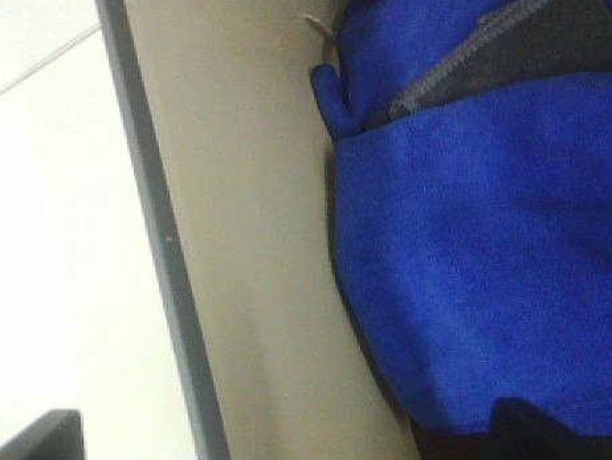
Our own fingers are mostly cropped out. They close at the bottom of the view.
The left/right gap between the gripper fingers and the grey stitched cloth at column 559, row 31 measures 0.137 metres right.
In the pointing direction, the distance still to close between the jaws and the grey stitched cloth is 0.231 metres.
